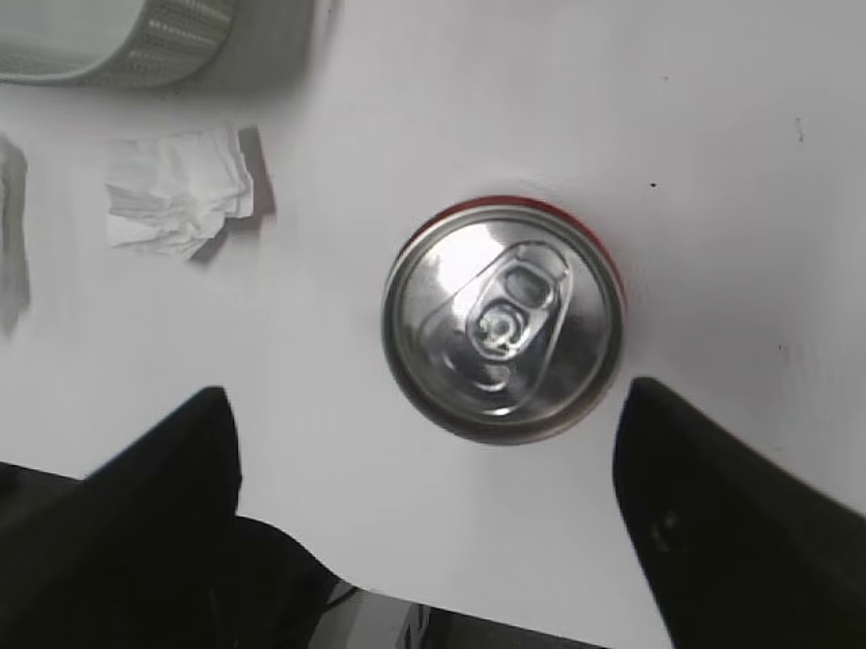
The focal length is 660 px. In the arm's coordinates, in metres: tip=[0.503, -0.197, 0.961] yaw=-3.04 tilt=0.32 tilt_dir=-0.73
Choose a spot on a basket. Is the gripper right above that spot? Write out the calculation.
Basket: pixel (130, 43)
Where the gripper would land: (459, 380)
Gap right in the picture ≈ -0.115 m
Gap up in the picture ≈ 0.087 m
Picture right, in the arm's axes = (cos(yaw), sin(yaw)) = (cos(-3.04), sin(-3.04)) = (-0.995, -0.101)
Picture up, in the arm's axes = (-sin(yaw), cos(yaw)) = (0.101, -0.995)
Move = gap right × picture right + gap up × picture up = -0.115 × (-0.995, -0.101) + 0.087 × (0.101, -0.995) = (0.123, -0.075) m
Target = tip + move = (0.503, -0.197) + (0.123, -0.075) = (0.626, -0.272) m
Length of the move = √(0.123² + (-0.075)²) = 0.144 m
Lined up (within 0.02 m)? 0.144 ≥ 0.02, so no
